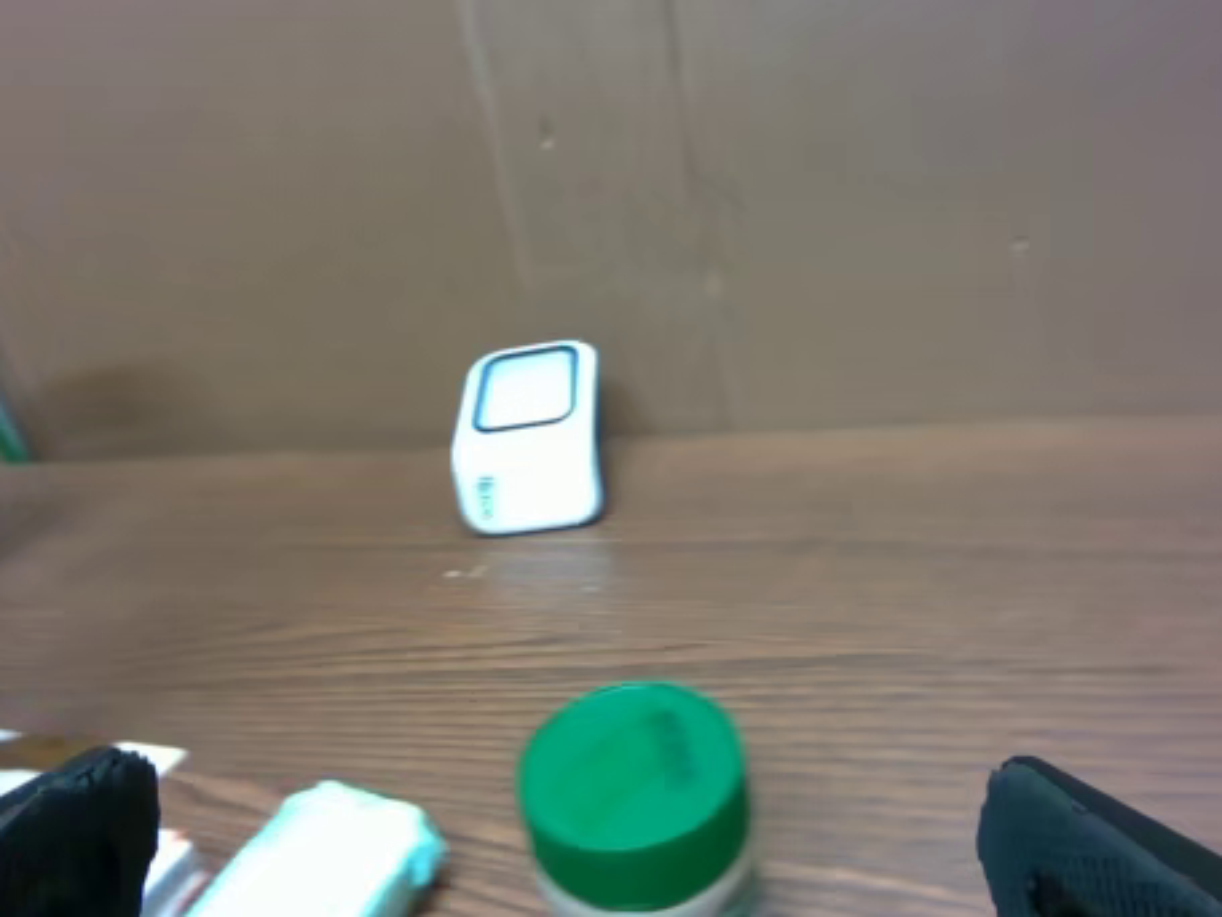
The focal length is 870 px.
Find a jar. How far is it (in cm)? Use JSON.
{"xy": [636, 803], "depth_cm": 23.1}
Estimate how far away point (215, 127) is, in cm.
69.7
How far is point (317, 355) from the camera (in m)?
0.763
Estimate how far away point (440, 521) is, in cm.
60.5
